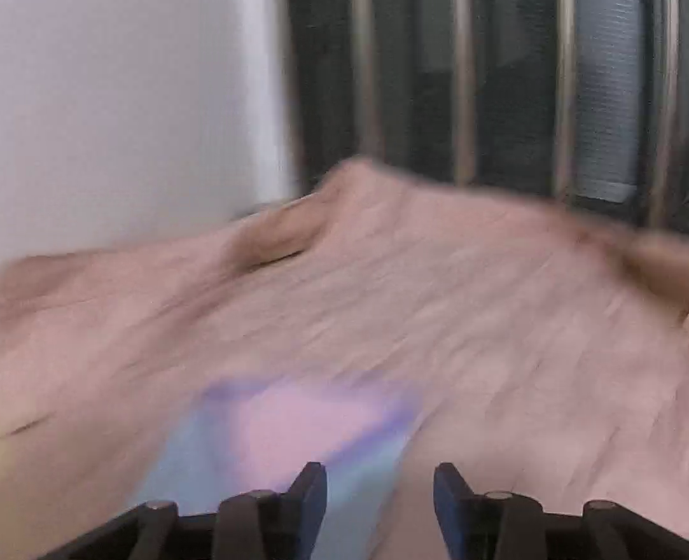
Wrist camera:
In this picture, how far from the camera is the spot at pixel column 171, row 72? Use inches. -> It's 24.6 in away.
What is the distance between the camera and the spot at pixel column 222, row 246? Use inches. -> I'd say 19.2 in.
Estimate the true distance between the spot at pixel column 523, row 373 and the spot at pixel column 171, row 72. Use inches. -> Estimated: 24.4 in.
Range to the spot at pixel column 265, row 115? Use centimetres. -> I'd estimate 80.6 cm.
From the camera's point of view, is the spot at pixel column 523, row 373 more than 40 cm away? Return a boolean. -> False
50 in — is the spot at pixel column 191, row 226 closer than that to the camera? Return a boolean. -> True
